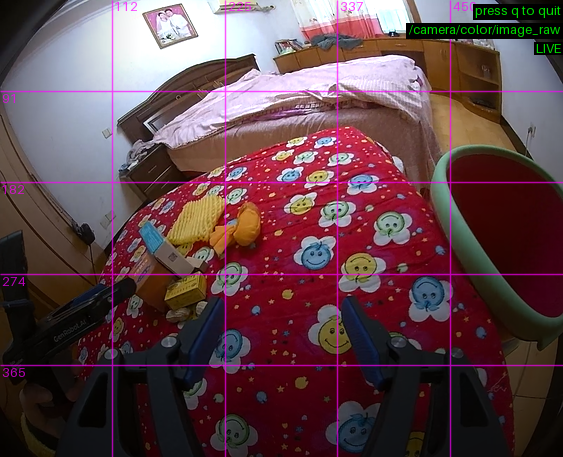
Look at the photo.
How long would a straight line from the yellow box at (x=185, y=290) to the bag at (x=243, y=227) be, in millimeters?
Roughly 83 millimeters

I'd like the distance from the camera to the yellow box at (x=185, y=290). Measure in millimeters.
Roughly 186 millimeters

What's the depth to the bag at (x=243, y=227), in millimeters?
Roughly 210 millimeters

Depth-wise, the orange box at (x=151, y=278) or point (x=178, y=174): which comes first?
The orange box at (x=151, y=278)

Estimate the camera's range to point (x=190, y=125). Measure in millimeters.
Roughly 1453 millimeters

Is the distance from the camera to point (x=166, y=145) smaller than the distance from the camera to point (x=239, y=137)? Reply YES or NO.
NO

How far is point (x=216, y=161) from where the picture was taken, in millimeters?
Roughly 1322 millimeters

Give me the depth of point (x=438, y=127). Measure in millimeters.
Roughly 1221 millimeters

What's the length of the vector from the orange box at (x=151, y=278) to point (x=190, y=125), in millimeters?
Roughly 1729 millimeters

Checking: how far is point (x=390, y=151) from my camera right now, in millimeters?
Roughly 672 millimeters

